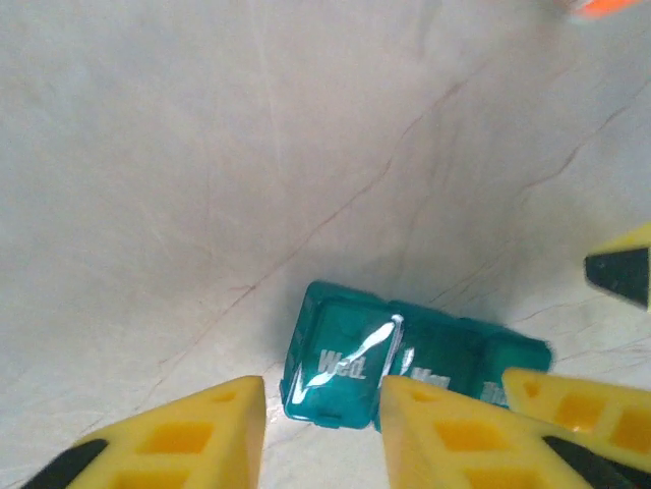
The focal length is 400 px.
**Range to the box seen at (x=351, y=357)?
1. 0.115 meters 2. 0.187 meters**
1.

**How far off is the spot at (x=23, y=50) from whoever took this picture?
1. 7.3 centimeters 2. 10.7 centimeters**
2.

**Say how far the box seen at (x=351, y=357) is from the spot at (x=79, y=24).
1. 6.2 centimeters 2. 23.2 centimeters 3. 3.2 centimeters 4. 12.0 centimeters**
4.

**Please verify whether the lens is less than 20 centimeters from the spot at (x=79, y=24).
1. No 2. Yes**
2.

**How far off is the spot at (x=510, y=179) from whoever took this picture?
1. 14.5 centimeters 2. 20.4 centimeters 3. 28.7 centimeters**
1.

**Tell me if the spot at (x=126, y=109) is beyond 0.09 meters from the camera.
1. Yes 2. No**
1.

